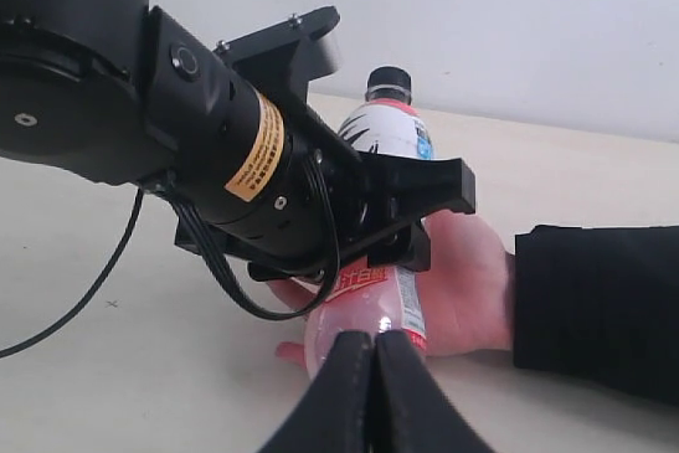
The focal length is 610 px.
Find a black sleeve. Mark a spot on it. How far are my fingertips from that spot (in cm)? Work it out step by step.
Where the fingertips would meet: at (377, 377), depth ≈ 12.0 cm
Black sleeve: at (653, 313), depth ≈ 32.3 cm
Ahead = object depth - fingertip depth = 32.3 - 12.0 = 20.3 cm
Right of the fingertips ≈ 14.7 cm
Down from the fingertips ≈ 2.3 cm
Total distance = √(ahead² + right² + down²) = √(20.3² + 14.7² + 2.3²) = 25.2 cm
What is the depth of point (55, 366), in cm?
39.2
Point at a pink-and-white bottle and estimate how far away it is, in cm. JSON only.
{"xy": [373, 300], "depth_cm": 27.6}
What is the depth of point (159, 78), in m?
0.180
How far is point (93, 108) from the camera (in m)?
0.169
